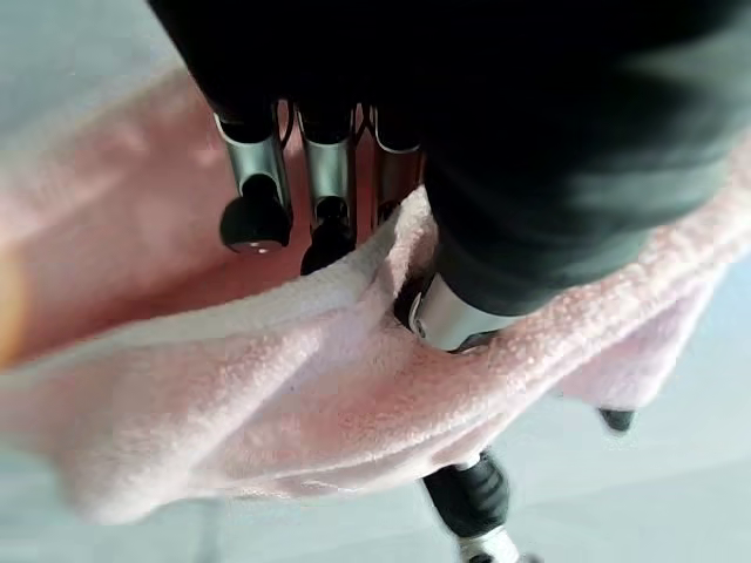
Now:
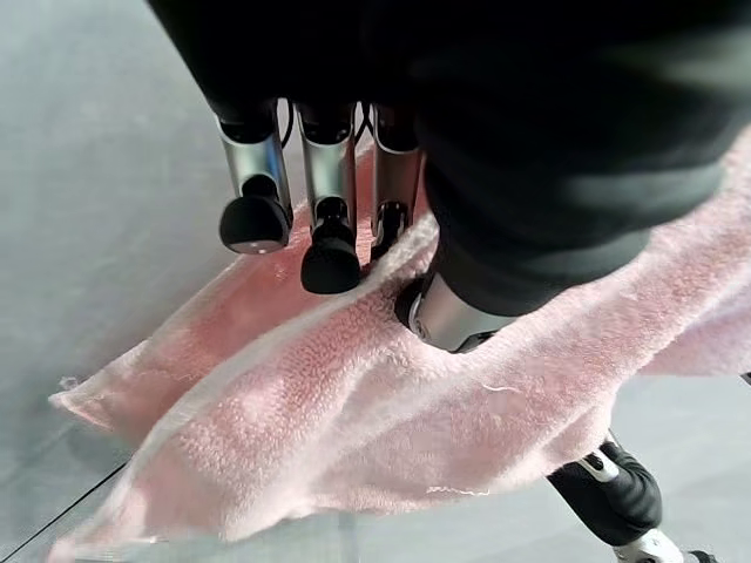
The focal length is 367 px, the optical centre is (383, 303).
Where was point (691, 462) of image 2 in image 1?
[536, 488]
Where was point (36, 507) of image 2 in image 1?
out of view
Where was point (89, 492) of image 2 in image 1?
out of view
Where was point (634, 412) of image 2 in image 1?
[500, 433]
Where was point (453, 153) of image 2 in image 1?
on the gripper
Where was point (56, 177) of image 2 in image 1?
out of view
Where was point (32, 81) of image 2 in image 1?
out of view
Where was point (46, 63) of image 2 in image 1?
out of view
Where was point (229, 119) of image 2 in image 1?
on the gripper
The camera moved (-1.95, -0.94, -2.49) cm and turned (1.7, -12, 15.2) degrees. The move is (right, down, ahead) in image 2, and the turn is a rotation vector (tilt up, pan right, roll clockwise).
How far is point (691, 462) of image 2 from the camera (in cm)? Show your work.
Same point in image 1: (536, 488)
Lens distortion: small
Without the rotation = (536, 488) rotated by (-1.7, 12, -15.2) degrees = (694, 463)
Parallax in x = 694 - 691 = 3 px, too small to triangulate
Depth by eye ~ 62.9 cm
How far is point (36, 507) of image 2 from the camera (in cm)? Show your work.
Same point in image 1: out of view, so can't triangulate
Depth by eye ~ 34.4 cm
